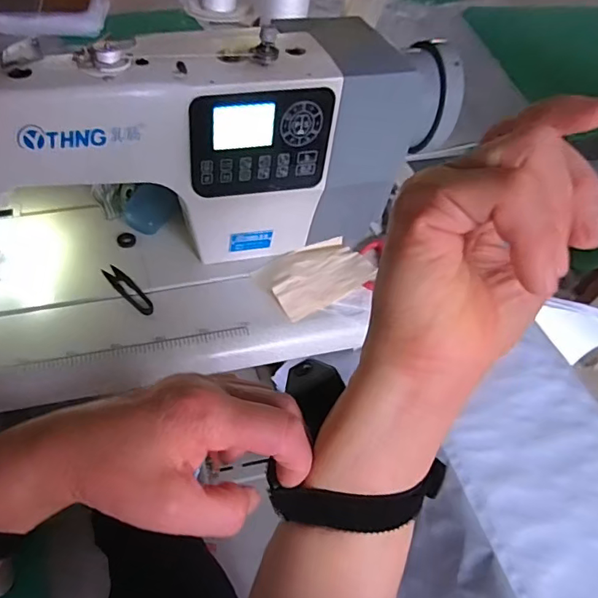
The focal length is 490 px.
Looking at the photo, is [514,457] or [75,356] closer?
[75,356]

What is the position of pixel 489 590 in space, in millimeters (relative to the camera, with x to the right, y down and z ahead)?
(245, 392, 659)

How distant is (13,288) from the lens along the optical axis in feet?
1.867

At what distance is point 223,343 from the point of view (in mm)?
559

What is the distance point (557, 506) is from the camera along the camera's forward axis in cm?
70.4

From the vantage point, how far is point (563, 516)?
2.295 ft

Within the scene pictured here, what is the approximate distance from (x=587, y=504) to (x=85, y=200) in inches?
32.14

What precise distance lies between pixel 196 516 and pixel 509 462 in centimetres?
65.0

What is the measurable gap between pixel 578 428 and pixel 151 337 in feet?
2.169

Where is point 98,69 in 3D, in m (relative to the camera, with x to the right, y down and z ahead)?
(-0.194, -0.213, 0.465)

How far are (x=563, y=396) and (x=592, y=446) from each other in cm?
8.8

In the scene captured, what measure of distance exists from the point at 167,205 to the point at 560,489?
66.7cm

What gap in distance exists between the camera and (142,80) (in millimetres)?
467

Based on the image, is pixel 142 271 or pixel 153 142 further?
pixel 142 271

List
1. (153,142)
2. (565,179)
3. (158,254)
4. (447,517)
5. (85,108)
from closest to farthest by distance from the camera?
1. (565,179)
2. (85,108)
3. (153,142)
4. (158,254)
5. (447,517)

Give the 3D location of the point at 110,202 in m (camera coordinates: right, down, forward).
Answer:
(-0.272, -0.134, 0.677)

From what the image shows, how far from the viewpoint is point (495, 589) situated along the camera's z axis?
2.139 ft

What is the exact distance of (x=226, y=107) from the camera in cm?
49.5

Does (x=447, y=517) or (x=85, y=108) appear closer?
(x=85, y=108)

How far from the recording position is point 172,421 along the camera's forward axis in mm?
211

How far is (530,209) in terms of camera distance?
0.194 metres

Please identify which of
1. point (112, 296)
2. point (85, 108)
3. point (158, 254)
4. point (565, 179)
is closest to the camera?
point (565, 179)

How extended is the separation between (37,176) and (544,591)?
2.548 feet
